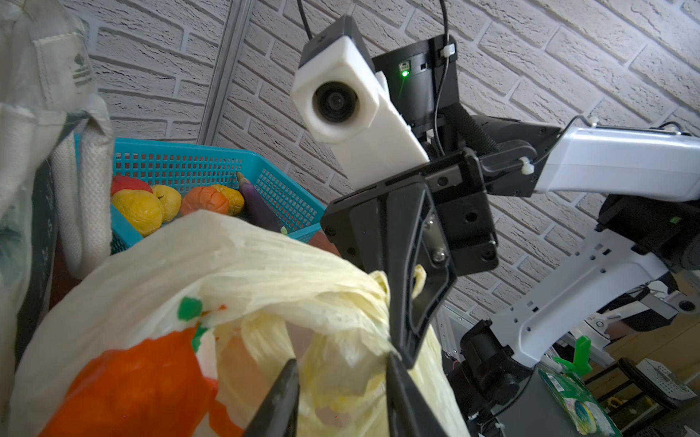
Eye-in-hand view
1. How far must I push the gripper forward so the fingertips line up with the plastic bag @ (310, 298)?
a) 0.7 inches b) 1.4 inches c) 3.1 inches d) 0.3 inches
d) 0.3 inches
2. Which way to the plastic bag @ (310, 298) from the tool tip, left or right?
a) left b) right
a) left
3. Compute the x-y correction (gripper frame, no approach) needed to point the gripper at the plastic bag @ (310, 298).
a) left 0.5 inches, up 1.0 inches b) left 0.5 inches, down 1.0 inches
a) left 0.5 inches, up 1.0 inches
